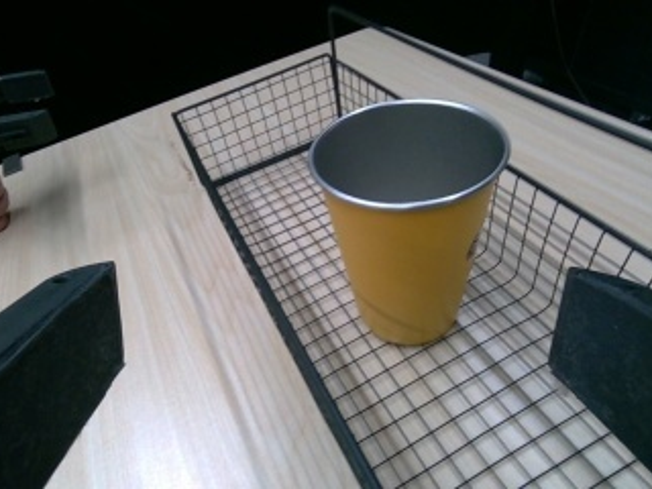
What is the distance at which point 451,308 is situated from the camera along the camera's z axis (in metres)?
0.237

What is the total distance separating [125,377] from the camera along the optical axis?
266 millimetres

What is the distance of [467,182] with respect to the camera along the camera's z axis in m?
0.235

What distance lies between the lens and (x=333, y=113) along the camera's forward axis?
0.467 m

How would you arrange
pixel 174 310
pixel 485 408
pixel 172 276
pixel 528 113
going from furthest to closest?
pixel 528 113, pixel 172 276, pixel 174 310, pixel 485 408

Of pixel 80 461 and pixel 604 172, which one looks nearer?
pixel 80 461

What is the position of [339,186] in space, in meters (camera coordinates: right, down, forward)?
(0.006, -0.031, 0.237)

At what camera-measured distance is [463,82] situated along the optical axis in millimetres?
473

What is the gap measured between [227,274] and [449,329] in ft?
0.515

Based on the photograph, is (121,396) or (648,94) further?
(648,94)

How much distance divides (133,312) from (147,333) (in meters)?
0.024

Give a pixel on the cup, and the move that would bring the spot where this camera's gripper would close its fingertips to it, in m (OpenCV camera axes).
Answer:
(410,235), offset (0.034, -0.010, 0.069)

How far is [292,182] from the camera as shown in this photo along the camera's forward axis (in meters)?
0.386

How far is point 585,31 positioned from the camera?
1508mm

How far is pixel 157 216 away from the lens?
14.97 inches

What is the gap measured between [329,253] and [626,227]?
0.195 meters

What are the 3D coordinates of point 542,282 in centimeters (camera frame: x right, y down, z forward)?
(13.1, 2.3, 28.0)

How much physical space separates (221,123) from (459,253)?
36.1cm
